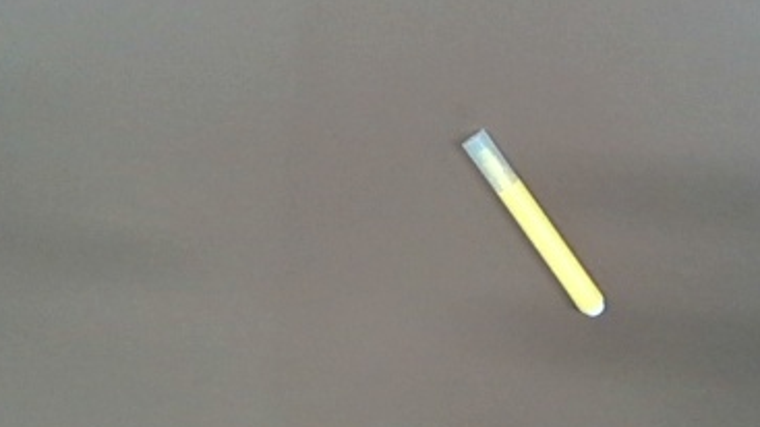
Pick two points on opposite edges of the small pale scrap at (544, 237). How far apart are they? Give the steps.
True span ~ 13.7 cm
Edges: (472, 135), (599, 314)
Apparent span = sqrt((599 - 472)**2 + (314 - 135)**2) = 219 px
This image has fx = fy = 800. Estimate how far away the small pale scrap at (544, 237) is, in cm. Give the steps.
Depth = focal length * true span / apparent span = 800 * 13.7 / 219 = 50.0 cm
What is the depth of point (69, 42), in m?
0.448
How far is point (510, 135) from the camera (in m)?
0.465
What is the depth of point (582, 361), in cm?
50.8
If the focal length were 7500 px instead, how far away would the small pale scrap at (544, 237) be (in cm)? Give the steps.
Depth = focal length * true span / apparent span = 7500 * 13.7 / 219 = 469.2 cm
